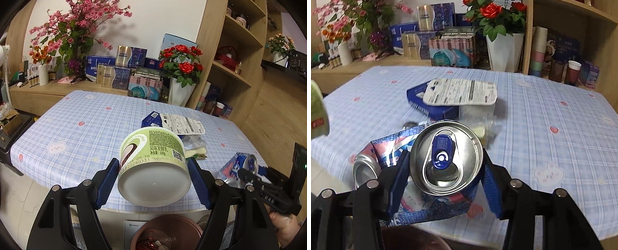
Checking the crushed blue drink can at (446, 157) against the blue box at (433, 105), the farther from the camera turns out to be the blue box.
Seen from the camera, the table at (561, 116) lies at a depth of 401 mm.
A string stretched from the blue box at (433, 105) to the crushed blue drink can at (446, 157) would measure 265 mm.
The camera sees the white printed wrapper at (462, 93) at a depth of 367 mm.
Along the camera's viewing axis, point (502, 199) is 74 mm out.
